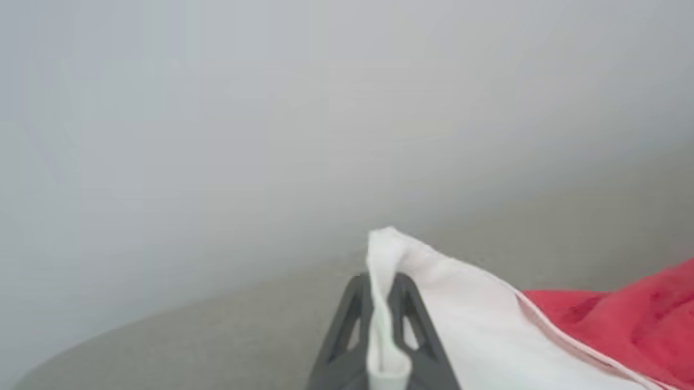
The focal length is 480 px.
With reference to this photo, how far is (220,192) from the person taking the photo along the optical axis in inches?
22.06

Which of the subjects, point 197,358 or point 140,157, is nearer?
point 197,358

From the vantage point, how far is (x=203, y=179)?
1.784 ft

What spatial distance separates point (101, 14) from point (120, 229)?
25.9 cm

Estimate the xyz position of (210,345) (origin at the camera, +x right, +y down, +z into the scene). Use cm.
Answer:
(-11.9, 13.2, 42.3)

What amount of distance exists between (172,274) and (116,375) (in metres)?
0.227

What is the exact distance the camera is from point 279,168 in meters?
0.556

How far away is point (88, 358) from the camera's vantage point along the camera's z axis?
17.05 inches

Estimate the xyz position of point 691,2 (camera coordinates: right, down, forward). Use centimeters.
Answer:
(40.0, -22.6, 51.7)

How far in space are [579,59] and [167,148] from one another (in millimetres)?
470

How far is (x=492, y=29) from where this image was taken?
1.599ft

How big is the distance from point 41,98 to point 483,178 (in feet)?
1.662

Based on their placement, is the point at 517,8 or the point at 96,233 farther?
the point at 96,233

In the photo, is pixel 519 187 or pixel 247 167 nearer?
pixel 247 167

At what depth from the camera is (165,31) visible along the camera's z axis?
42.3cm

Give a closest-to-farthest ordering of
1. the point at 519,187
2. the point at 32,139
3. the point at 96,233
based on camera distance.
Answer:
the point at 32,139
the point at 96,233
the point at 519,187

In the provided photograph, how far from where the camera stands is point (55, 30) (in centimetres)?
40.6

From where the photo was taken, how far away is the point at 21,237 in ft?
1.799

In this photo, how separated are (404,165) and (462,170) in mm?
87

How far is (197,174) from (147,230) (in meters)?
0.107

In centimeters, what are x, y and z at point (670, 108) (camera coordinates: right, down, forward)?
(45.8, -12.3, 63.6)

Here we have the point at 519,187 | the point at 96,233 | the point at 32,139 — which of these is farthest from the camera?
the point at 519,187

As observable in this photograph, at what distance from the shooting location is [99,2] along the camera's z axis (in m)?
0.397
